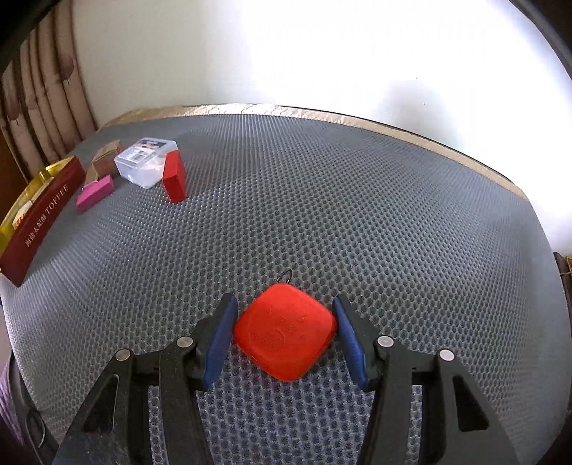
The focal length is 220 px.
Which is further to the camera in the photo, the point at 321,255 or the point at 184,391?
the point at 321,255

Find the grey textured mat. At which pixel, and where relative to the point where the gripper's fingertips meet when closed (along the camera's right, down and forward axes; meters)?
(321, 200), offset (0.035, -0.078, 0.073)

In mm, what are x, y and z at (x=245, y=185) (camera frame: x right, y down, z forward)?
(-40, -61, 219)

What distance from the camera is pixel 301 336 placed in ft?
0.330

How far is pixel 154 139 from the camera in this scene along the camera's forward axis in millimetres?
230

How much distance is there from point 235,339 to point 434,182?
0.286 meters

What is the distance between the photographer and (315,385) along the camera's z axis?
0.109 metres

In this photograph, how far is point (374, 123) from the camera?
355 mm

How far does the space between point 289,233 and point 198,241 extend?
75 millimetres

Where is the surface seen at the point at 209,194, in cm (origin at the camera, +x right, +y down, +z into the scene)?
(-7.5, -5.0, 20.9)

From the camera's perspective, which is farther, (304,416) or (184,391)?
(304,416)

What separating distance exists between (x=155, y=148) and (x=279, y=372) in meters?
0.260

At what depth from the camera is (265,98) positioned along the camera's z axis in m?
0.395

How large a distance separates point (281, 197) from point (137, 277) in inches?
5.84

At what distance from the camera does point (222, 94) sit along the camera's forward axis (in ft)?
1.346

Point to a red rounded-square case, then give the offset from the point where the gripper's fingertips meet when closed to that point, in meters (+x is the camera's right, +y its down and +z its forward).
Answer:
(286, 330), offset (0.000, 0.006, -0.027)

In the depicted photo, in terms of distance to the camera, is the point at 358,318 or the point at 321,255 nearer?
the point at 358,318

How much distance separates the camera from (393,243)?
17.2 centimetres

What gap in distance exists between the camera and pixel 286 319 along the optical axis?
106 mm
